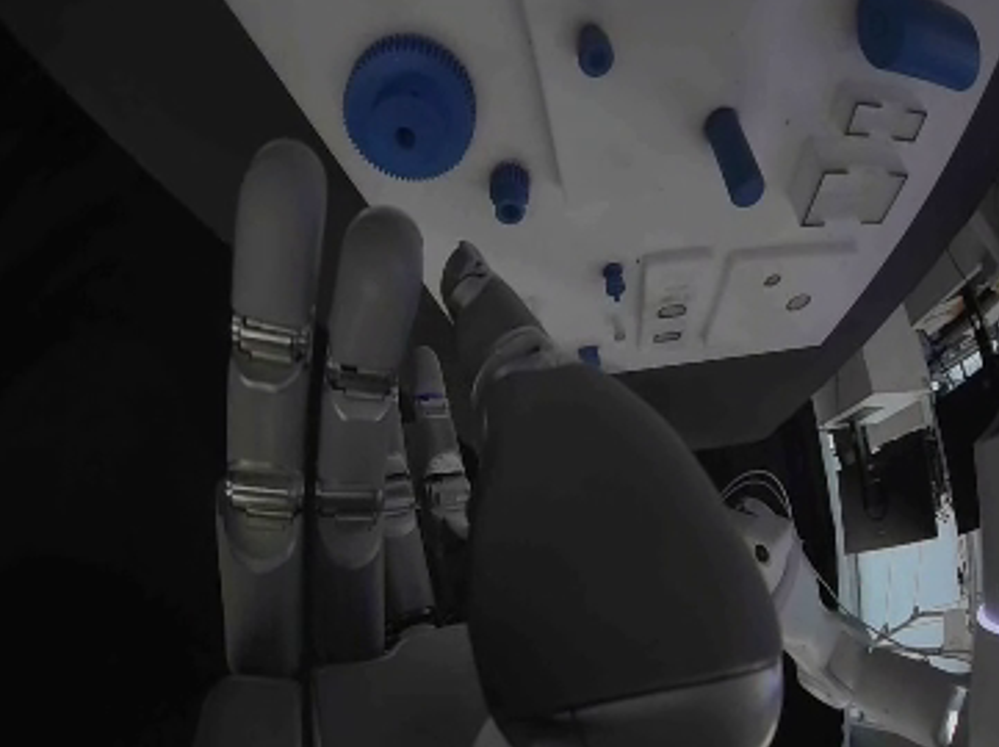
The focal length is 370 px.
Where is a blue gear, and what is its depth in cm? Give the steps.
Pixel: (410, 106)
Edge pixels: (409, 34), (409, 178)
Size in the image = 178 − 34 = 144 px
Actual size ≈ 5.5 cm
Depth = focal length × actual size ÷ size in the image = 370 × 5.5 ÷ 144 = 14.1 cm
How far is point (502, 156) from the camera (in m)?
0.178
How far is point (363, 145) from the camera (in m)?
0.151
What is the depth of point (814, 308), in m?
0.261
